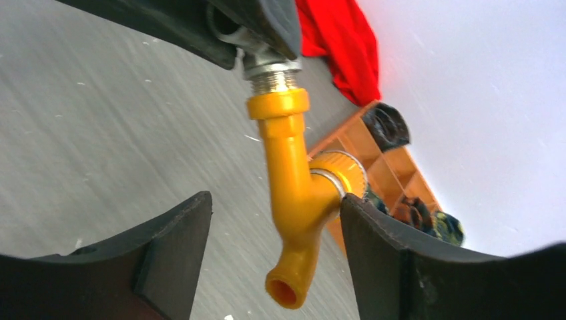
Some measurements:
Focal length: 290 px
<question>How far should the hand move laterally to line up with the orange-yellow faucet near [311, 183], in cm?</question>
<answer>right 1.7 cm</answer>
